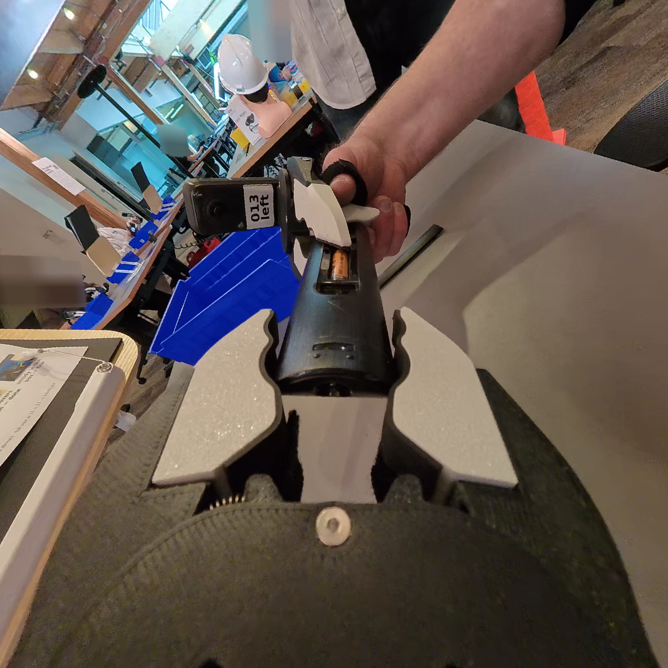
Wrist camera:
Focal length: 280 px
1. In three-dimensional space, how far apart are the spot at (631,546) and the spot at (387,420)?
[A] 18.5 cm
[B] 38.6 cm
[A] 18.5 cm
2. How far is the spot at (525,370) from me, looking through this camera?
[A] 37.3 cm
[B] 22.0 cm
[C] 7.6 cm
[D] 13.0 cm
[B] 22.0 cm
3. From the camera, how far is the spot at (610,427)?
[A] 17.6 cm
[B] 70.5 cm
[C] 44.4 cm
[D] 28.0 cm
[A] 17.6 cm
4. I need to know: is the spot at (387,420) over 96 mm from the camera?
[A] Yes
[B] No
[B] No
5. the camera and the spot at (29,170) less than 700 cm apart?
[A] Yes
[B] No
[A] Yes
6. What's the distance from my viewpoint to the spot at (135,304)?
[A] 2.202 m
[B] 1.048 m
[A] 2.202 m
